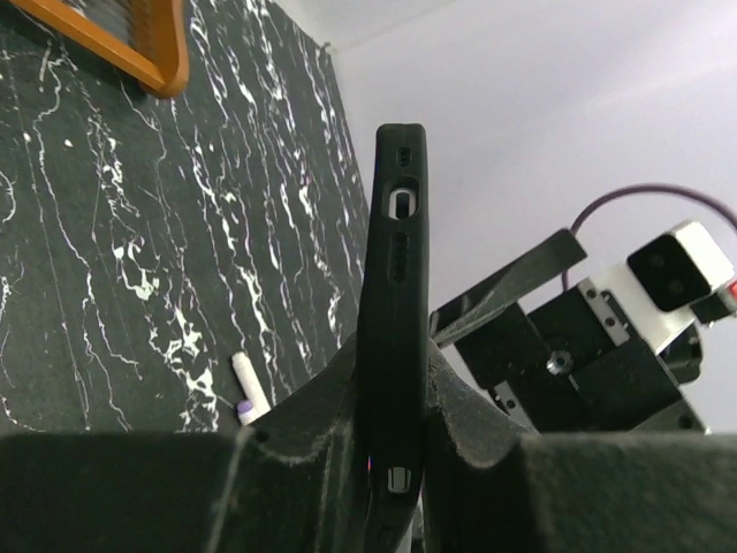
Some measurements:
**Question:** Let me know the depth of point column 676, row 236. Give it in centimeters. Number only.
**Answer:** 27.0

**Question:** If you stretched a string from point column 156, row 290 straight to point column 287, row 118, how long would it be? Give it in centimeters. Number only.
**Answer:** 35.3

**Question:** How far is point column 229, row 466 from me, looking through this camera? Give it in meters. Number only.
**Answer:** 0.033

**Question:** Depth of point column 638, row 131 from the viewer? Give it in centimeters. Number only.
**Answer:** 73.3

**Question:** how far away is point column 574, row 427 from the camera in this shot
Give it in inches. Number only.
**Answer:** 11.2

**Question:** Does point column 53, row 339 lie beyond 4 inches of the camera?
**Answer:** yes

